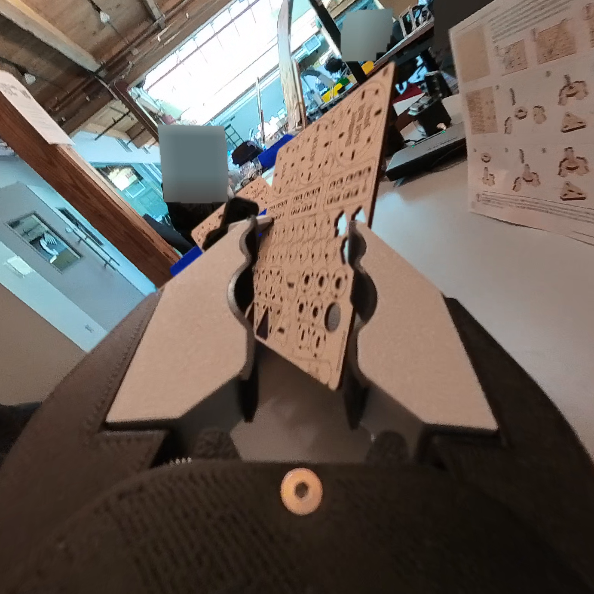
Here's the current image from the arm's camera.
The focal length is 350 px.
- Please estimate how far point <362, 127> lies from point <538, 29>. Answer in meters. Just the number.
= 0.131
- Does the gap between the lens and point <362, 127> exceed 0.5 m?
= nope
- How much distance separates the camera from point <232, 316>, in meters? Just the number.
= 0.087
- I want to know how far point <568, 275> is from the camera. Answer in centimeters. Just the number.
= 22.0
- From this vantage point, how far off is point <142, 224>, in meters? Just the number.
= 1.925
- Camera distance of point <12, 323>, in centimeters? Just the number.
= 361.2
